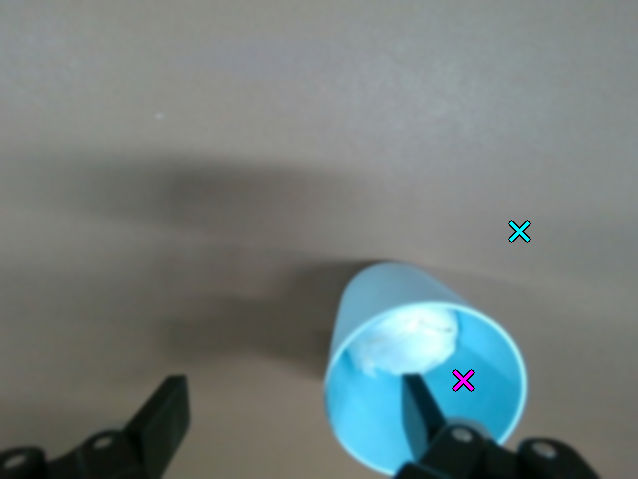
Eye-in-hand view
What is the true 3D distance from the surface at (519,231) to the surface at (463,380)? I'd say 9 cm.
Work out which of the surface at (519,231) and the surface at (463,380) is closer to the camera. The surface at (463,380) is in front.
